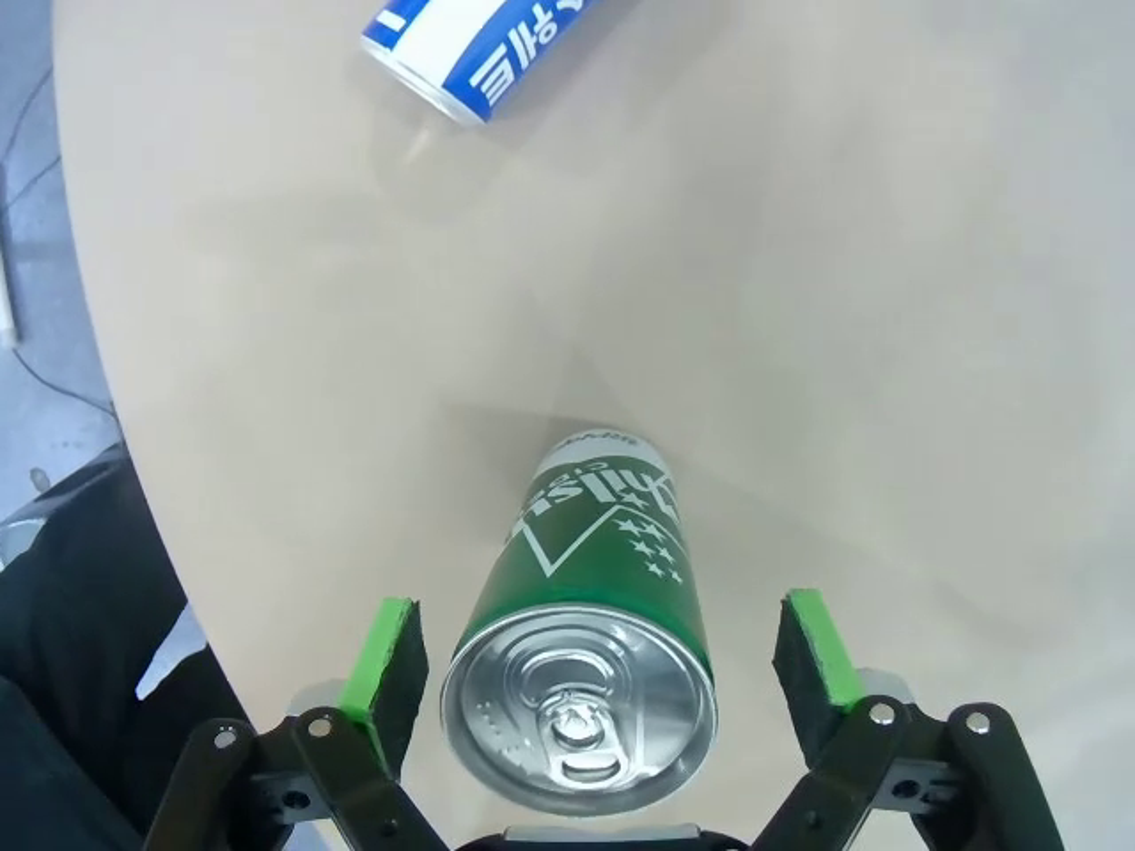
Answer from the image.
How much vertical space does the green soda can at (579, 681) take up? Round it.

Around 0.13 meters

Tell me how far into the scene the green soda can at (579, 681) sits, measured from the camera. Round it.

Around 0.11 meters

